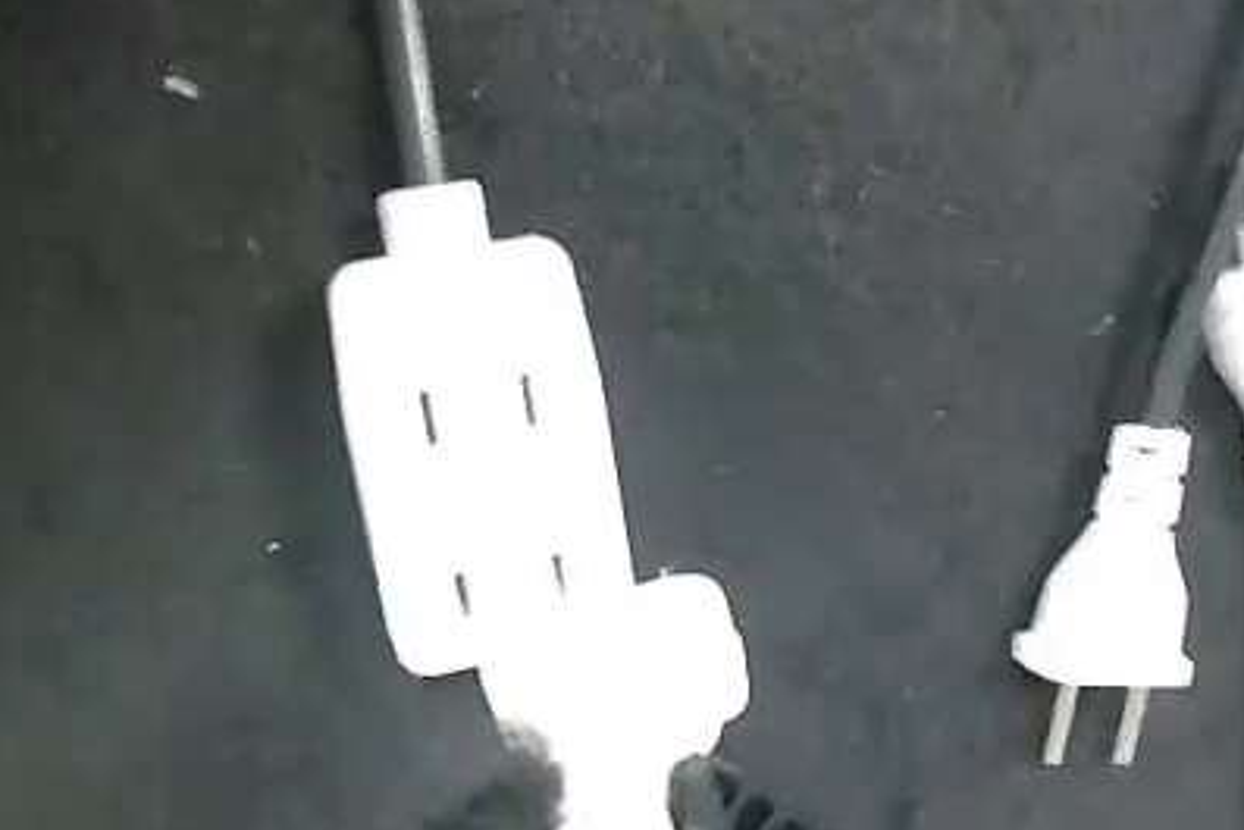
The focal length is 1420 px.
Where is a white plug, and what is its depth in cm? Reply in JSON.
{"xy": [1110, 618], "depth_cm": 20.8}
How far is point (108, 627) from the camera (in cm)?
17.4
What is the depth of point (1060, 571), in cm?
20.9
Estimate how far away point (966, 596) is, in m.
0.212
